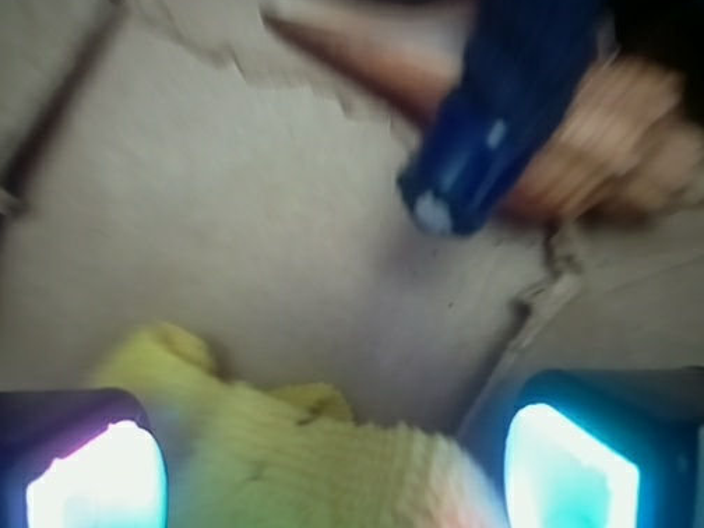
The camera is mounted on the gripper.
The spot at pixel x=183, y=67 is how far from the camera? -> 9 centimeters
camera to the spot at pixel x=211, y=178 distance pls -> 9 centimeters
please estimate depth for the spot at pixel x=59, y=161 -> 9 centimeters
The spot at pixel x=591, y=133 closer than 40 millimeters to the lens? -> No
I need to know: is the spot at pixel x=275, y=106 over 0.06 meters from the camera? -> Yes
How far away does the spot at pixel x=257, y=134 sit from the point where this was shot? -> 9 centimeters
